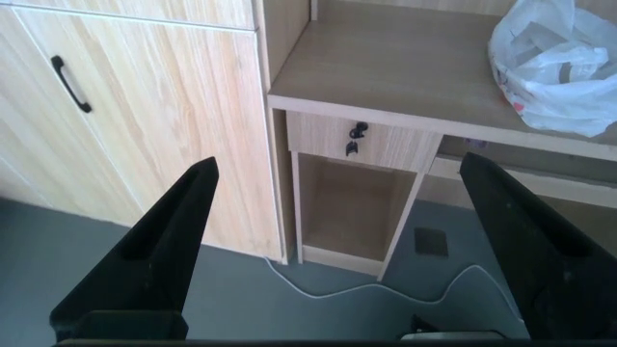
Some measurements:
true distance the grey floor @ column 288, row 299 to the cupboard @ column 153, row 87 (centimeters): 75
farther object (the grey floor @ column 288, row 299 | the cupboard @ column 153, row 87): grey floor
the surface at column 562, row 131 distance from the surface at column 549, row 258 (centimeters): 57
true distance the surface at column 395, row 69 to the surface at column 122, row 138 (centimeters): 63
the surface at column 211, row 77 to the surface at column 392, row 267 dist (centimeters): 86
